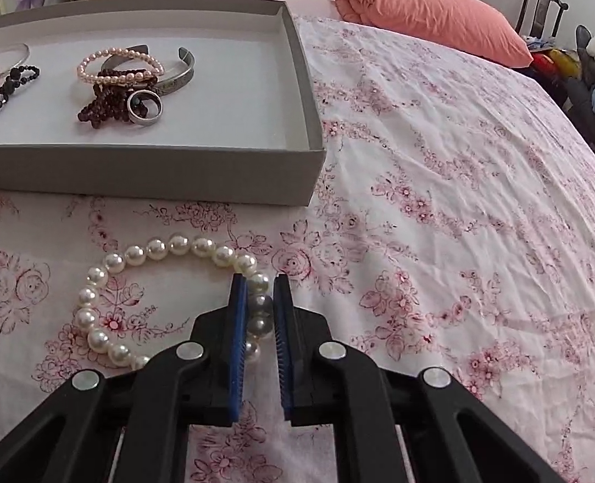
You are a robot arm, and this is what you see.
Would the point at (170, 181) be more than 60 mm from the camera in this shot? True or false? True
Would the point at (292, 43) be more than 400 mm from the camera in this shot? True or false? False
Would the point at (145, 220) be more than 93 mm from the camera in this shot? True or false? True
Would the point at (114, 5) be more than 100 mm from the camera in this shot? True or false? True
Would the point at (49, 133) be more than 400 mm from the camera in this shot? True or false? False
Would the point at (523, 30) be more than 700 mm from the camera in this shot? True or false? True
